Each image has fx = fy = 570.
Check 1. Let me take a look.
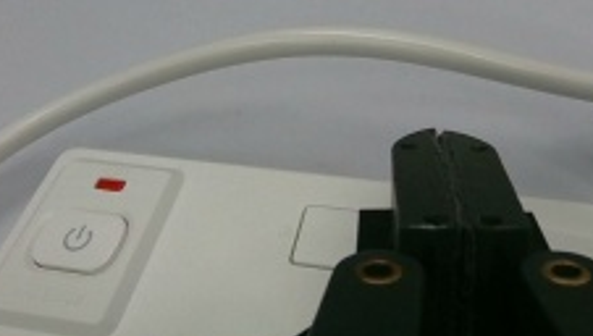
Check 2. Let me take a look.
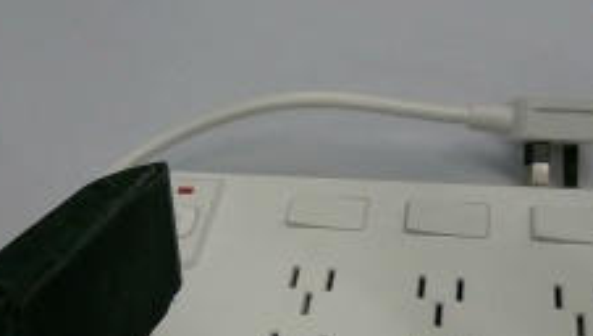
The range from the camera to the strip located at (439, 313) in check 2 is 18 centimeters.
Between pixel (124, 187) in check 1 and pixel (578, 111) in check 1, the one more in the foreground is pixel (124, 187) in check 1.
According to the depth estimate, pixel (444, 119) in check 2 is 22 centimeters from the camera.
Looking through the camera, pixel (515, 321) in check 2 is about 17 centimeters away.
